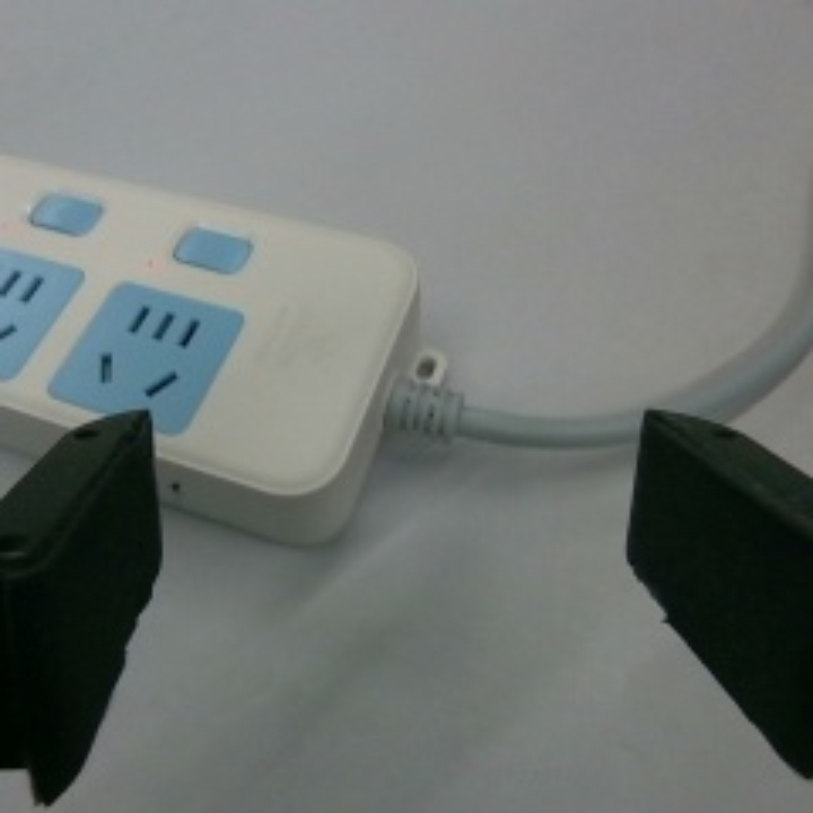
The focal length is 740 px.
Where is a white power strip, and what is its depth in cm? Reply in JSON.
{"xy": [22, 296], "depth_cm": 17.4}
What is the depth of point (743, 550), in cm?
7.9
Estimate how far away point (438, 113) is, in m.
0.249
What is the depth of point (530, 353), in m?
0.199
